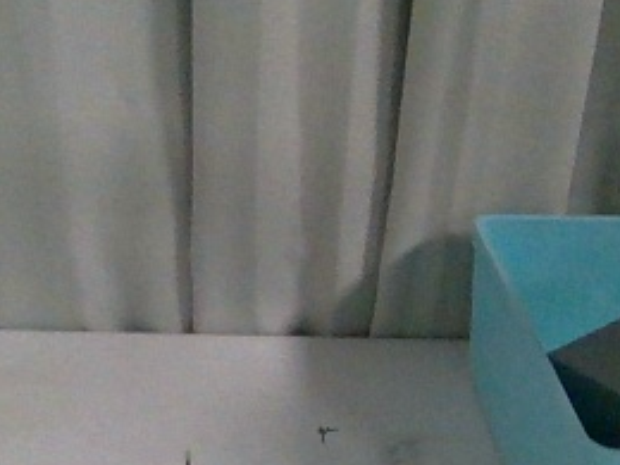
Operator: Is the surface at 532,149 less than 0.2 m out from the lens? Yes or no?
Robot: No
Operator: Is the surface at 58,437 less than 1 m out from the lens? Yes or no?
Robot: Yes
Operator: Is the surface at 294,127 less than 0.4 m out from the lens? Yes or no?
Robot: No
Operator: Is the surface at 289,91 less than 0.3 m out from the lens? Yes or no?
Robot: No
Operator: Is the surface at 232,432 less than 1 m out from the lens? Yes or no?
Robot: Yes
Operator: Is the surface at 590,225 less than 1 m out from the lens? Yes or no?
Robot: Yes
